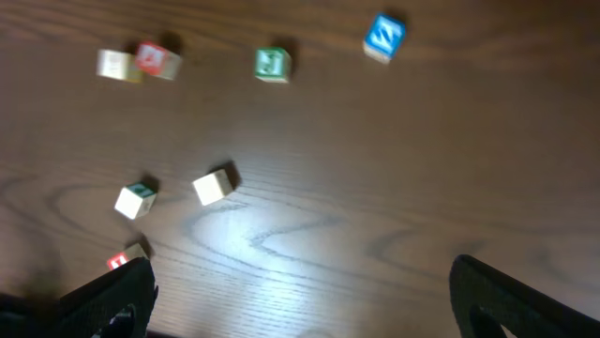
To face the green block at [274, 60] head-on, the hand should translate 2.5 centimetres left and 4.1 centimetres up.
